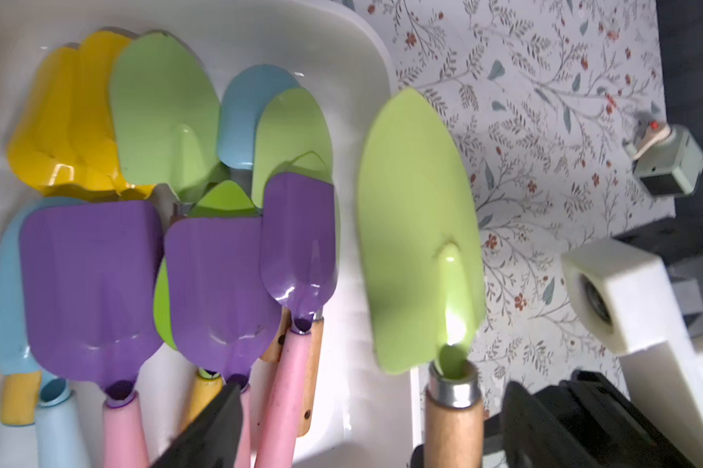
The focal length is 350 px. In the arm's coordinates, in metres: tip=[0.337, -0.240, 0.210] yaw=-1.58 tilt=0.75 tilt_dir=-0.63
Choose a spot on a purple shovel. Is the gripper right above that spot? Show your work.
Purple shovel: at (90, 248)
Where the gripper would land: (261, 312)
Gap right in the image ≈ -0.089 m
Gap up in the image ≈ 0.039 m
Image right, in the arm's axes = (cos(yaw), sin(yaw)) = (cos(-1.58), sin(-1.58)) = (-0.009, -1.000)
Image up, in the arm's axes = (-sin(yaw), cos(yaw)) = (1.000, -0.009)
Move = gap right × image right + gap up × image up = -0.089 × (-0.009, -1.000) + 0.039 × (1.000, -0.009) = (0.040, 0.089) m
Target = tip + move = (0.337, -0.240) + (0.040, 0.089) = (0.377, -0.151) m
Distance to move = √(0.040² + 0.089²) = 0.098 m
Lined up (within 0.02 m)? 0.098 ≥ 0.02, so no
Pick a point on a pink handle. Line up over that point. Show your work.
Pink handle: at (124, 448)
Where the gripper would land: (261, 312)
Gap right in the image ≈ -0.068 m
Gap up in the image ≈ -0.062 m
Image right, in the arm's axes = (cos(yaw), sin(yaw)) = (cos(-1.58), sin(-1.58)) = (-0.009, -1.000)
Image up, in the arm's axes = (-sin(yaw), cos(yaw)) = (1.000, -0.009)
Move = gap right × image right + gap up × image up = -0.068 × (-0.009, -1.000) + (-0.062) × (1.000, -0.009) = (-0.061, 0.069) m
Target = tip + move = (0.337, -0.240) + (-0.061, 0.069) = (0.276, -0.171) m
Distance to move = √((-0.061)² + 0.069²) = 0.092 m
Lined up before moving (within 0.02 m)? 0.092 ≥ 0.02, so no
